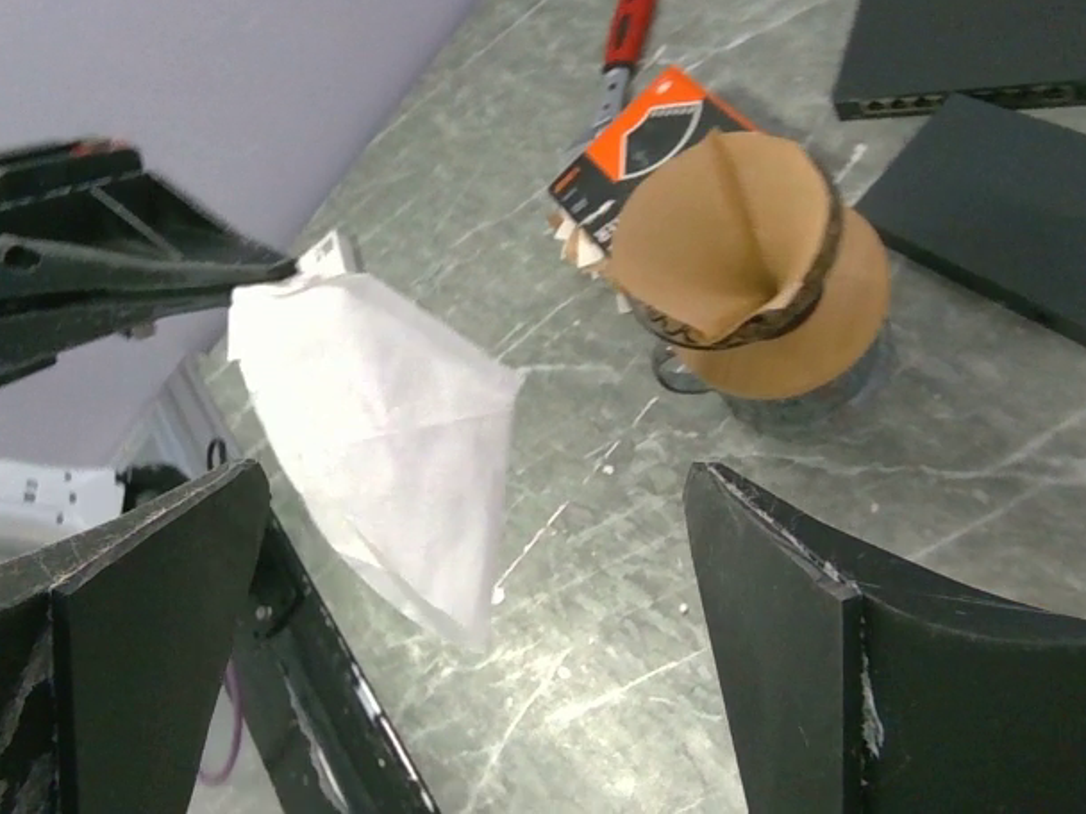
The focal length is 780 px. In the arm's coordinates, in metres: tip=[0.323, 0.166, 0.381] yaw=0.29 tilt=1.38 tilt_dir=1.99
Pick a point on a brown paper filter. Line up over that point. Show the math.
Brown paper filter: pixel (745, 259)
Where the gripper would land: (866, 672)
Offset right in the picture ≈ 0.001 m
Offset up in the picture ≈ 0.197 m
Picture right, in the arm's axes = (cos(yaw), sin(yaw)) = (cos(0.29), sin(0.29)) = (0.958, 0.286)
Picture up, in the arm's axes = (-sin(yaw), cos(yaw)) = (-0.286, 0.958)
Move = offset right · picture right + offset up · picture up = 0.001 · (0.958, 0.286) + 0.197 · (-0.286, 0.958) = (-0.055, 0.189) m
Goal = tip + move = (0.323, 0.166) + (-0.055, 0.189) = (0.268, 0.355) m
Length of the move = √((-0.055)² + 0.189²) = 0.197 m
Lined up before the move (within 0.02 m)? 0.197 ≥ 0.02, so no
